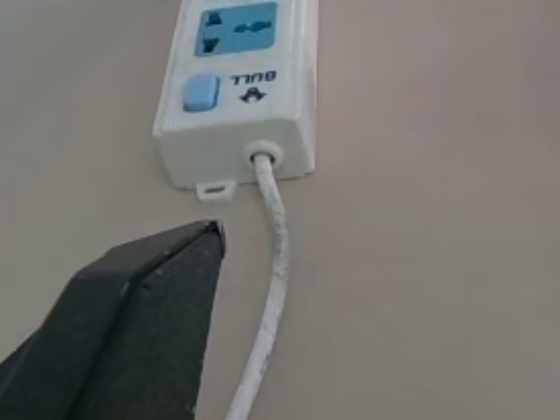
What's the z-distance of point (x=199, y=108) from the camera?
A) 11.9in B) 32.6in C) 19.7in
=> A)
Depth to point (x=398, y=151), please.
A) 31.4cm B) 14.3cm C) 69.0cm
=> A)
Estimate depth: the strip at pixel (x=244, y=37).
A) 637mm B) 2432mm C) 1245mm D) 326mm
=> D)
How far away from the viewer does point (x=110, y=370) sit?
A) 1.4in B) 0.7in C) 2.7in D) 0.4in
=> C)
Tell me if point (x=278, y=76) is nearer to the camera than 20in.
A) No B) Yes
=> B)
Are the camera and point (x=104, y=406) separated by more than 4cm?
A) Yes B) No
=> A)
